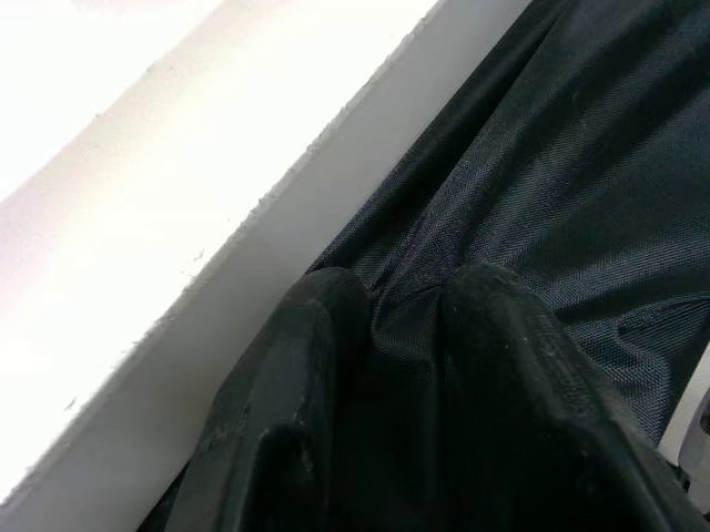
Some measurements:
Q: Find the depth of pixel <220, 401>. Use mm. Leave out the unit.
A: 63
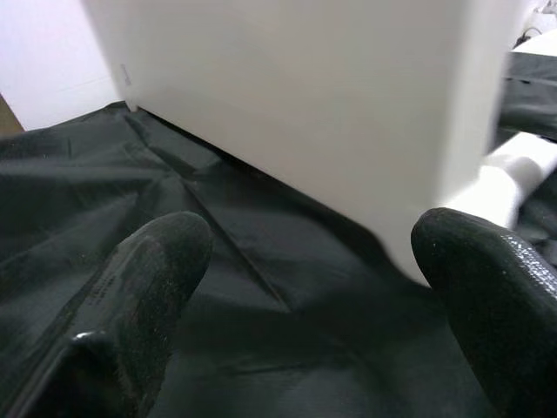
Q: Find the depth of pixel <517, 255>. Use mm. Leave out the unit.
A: 67
